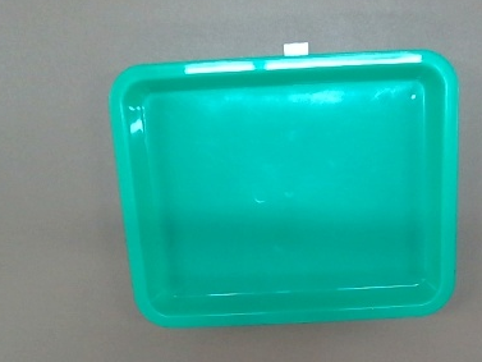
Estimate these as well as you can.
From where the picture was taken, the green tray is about 51.3 cm away.
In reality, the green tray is 32.8 cm wide.
